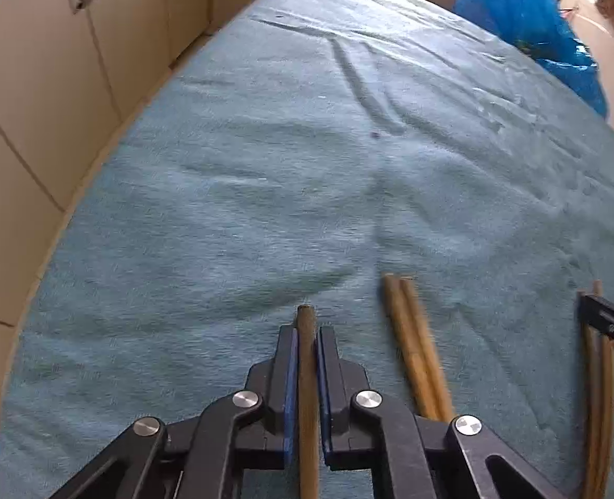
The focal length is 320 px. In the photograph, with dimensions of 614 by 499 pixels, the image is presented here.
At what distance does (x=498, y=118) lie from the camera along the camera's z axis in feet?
0.749

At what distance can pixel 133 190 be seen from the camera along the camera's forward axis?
0.453 feet

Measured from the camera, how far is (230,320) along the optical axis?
0.125 metres

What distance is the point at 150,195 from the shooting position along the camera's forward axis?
0.139 metres

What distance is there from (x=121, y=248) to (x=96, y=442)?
0.086 m

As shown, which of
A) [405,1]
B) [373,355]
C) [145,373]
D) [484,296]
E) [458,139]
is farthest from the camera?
[405,1]

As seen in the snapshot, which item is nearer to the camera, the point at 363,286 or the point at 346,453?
the point at 346,453

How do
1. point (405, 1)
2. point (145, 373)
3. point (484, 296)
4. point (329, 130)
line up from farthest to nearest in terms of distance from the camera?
point (405, 1) > point (329, 130) > point (484, 296) > point (145, 373)

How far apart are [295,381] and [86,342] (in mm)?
90

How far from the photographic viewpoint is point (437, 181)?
178 millimetres

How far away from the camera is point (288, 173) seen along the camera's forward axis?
160mm

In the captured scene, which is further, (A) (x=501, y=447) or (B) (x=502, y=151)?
(B) (x=502, y=151)

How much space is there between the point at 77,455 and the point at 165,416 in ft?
0.157

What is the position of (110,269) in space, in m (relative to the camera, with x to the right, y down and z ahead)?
(-0.086, 0.009, 0.121)

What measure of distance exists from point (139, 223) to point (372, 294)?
0.112 meters

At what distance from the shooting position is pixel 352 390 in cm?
8.3

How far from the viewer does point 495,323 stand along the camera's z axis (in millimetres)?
148

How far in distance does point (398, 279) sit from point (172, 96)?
0.166 m

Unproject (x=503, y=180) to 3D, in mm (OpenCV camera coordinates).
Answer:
(140, -49, 194)

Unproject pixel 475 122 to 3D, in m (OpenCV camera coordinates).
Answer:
(0.134, -0.102, 0.216)

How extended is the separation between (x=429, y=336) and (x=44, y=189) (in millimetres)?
983

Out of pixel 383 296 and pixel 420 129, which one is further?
pixel 420 129

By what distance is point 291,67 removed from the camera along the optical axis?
197mm
